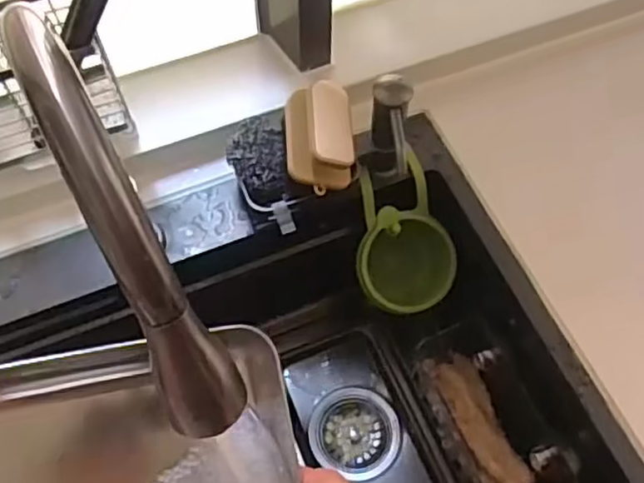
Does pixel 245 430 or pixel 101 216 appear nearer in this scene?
pixel 101 216

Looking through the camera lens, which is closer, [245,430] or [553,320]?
[245,430]

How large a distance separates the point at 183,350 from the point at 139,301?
4.6 cm

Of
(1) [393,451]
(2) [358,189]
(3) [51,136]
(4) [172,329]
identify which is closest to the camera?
(3) [51,136]

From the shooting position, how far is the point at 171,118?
68.5 centimetres

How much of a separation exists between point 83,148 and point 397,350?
56.9cm

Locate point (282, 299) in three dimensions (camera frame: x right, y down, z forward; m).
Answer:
(-0.053, 0.077, 0.883)

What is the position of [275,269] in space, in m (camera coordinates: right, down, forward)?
(-0.062, 0.037, 0.879)

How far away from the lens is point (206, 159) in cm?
68.7

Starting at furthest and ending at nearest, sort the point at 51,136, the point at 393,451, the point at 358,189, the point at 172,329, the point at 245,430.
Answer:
1. the point at 393,451
2. the point at 358,189
3. the point at 245,430
4. the point at 172,329
5. the point at 51,136

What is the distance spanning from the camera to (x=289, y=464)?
499 millimetres

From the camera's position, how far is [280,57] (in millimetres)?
714

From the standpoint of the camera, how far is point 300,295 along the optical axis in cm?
87.7

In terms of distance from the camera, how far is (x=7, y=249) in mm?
655

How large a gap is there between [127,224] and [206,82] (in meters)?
0.456

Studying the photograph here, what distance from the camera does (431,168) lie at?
700 millimetres

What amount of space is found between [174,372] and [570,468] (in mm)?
421

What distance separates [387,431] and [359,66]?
431 millimetres

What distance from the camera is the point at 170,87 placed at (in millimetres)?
732

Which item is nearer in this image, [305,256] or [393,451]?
[393,451]

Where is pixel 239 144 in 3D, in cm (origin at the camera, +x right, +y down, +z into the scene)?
(-7.9, -9.3, 63.2)

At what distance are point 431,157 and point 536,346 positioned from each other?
225mm

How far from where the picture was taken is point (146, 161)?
66.0 cm
